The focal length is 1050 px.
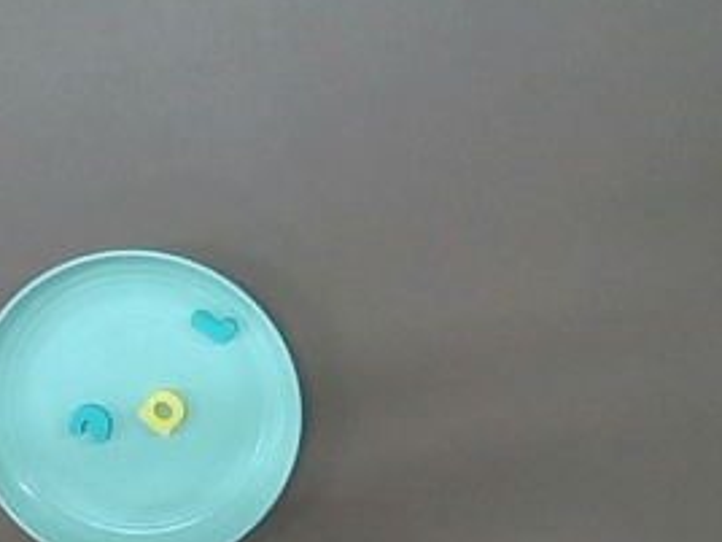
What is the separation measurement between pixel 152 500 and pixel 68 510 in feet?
0.172

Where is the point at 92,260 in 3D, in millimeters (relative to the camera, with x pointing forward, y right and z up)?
(589, -155, 6)

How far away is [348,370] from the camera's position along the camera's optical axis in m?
0.642

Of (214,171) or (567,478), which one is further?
(567,478)

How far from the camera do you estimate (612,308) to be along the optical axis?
0.656 meters

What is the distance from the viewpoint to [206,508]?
0.633 meters

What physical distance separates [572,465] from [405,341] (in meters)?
0.132

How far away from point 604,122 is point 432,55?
109 mm

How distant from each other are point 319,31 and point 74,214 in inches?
7.04

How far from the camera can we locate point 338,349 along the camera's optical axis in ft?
2.098

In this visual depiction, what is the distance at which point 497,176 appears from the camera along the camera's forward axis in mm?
638

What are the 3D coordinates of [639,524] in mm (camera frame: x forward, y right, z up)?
(676, 174, -161)

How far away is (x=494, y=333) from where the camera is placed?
0.650m

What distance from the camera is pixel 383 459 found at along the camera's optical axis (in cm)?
65.2

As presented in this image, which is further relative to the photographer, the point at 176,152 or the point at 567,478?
the point at 567,478

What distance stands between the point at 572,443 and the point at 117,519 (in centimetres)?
28.7

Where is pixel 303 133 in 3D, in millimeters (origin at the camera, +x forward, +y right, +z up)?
(621, -36, 80)

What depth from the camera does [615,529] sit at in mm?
675

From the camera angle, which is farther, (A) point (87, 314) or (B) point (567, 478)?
(B) point (567, 478)

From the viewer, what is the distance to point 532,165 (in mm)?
640

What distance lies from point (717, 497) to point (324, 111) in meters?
0.345
